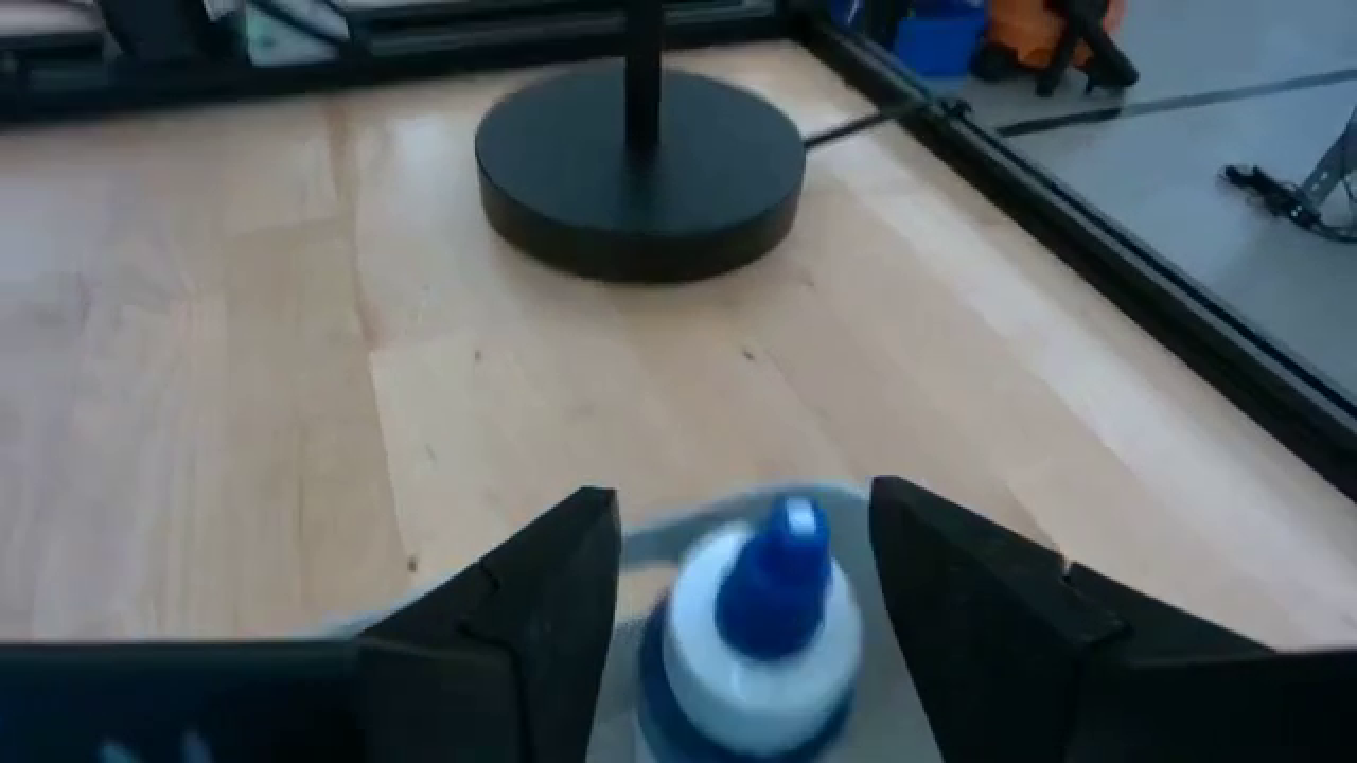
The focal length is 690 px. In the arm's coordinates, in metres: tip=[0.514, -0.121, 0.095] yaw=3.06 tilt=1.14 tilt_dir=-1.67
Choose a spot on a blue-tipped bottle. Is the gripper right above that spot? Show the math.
Blue-tipped bottle: at (751, 645)
Spot straight below the gripper: (704, 716)
Offset right in the picture ≈ -0.002 m
Offset up in the picture ≈ -0.027 m (measured in the arm's xy plane; from this camera angle, the point appears above the landing spot)
Picture right, in the arm's axes = (cos(yaw), sin(yaw)) = (cos(3.06), sin(3.06)) = (-0.997, 0.082)
Picture up, in the arm's axes = (-sin(yaw), cos(yaw)) = (-0.082, -0.997)
Move = offset right × picture right + offset up × picture up = -0.002 × (-0.997, 0.082) + (-0.027) × (-0.082, -0.997) = (0.004, 0.027) m
New position = tip + move = (0.514, -0.121) + (0.004, 0.027) = (0.518, -0.094) m
Distance to move = √(0.004² + 0.027²) = 0.027 m
Lined up (within 0.02 m)? 0.027 ≥ 0.02, so no
